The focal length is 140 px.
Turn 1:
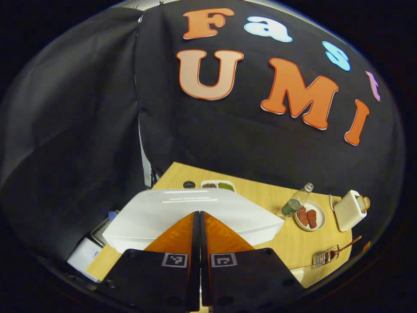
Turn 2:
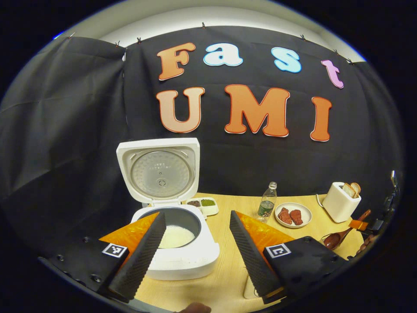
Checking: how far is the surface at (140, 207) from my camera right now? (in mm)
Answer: 1082 mm
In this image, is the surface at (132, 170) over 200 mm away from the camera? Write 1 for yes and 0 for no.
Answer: 1
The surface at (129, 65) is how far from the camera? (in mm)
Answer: 748 mm
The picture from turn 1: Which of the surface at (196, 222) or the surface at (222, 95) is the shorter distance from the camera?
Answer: The surface at (196, 222)
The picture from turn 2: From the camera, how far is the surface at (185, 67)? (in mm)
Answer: 669 mm
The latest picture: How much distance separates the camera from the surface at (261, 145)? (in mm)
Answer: 687 mm
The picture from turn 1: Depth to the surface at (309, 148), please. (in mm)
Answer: 532 mm
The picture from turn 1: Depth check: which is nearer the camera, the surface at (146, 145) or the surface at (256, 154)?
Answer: The surface at (256, 154)
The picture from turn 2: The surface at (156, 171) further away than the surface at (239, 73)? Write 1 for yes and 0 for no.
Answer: 0
